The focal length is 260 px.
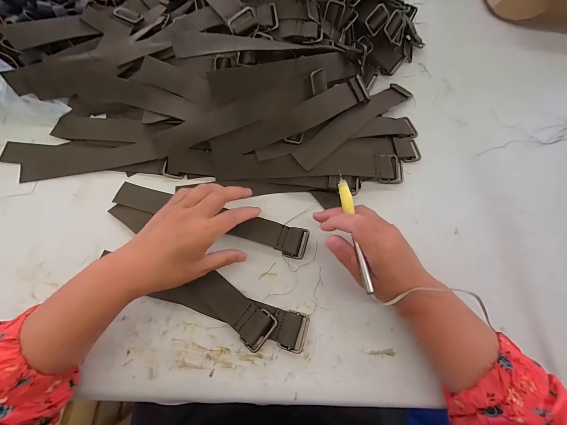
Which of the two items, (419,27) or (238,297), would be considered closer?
(238,297)

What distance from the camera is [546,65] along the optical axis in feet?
1.598

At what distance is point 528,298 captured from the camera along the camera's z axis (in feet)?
1.095

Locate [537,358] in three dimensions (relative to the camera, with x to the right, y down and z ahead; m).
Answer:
(0.297, 0.170, 0.303)

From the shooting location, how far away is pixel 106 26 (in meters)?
0.444

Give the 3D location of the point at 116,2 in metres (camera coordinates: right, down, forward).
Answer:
(-0.312, -0.391, 0.484)

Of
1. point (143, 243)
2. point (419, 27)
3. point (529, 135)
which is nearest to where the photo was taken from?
point (143, 243)

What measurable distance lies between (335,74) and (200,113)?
0.652ft

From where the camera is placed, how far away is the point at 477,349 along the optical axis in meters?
0.258

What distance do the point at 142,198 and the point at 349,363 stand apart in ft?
1.146

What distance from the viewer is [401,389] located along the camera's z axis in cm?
28.9

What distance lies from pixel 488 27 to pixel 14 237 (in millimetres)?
880

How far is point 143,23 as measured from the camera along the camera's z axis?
465 millimetres

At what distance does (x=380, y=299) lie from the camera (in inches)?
10.97

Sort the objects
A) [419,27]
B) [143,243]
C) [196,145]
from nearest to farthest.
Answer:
[143,243] < [196,145] < [419,27]

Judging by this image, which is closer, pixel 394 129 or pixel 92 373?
pixel 92 373

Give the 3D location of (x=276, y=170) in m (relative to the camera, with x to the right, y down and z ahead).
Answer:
(-0.010, -0.061, 0.378)

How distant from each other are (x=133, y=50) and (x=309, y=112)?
33.3 cm

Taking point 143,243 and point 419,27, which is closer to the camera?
point 143,243

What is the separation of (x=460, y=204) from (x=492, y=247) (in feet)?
0.230

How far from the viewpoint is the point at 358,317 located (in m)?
0.318

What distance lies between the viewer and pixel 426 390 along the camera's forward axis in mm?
288

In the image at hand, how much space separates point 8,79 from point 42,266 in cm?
27.9
